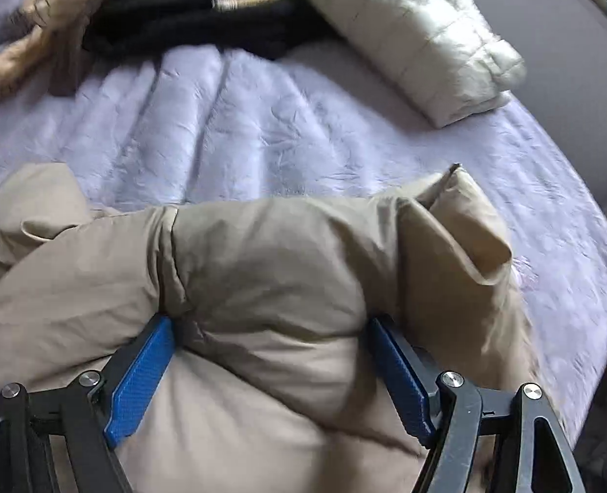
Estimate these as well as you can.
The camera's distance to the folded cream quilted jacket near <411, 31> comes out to 24.5 centimetres.
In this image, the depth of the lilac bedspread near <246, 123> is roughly 24.7 centimetres.
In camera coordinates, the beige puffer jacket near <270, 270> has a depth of 10.5 centimetres.
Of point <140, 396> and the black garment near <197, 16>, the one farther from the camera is the black garment near <197, 16>.
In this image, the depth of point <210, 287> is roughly 10.6 centimetres.
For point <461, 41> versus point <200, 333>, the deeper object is point <461, 41>.
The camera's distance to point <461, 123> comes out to 29.3 centimetres.
